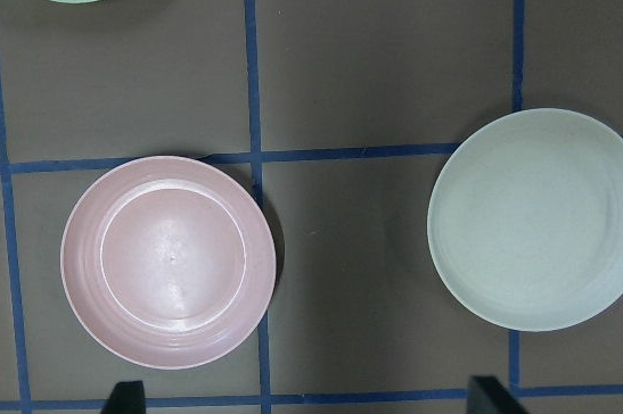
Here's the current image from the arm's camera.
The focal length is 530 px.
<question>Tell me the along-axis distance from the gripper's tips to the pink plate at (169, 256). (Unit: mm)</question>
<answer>approx. 350mm</answer>
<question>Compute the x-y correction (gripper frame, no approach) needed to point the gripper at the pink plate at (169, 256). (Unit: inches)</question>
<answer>4.1in to the left, 1.4in down</answer>
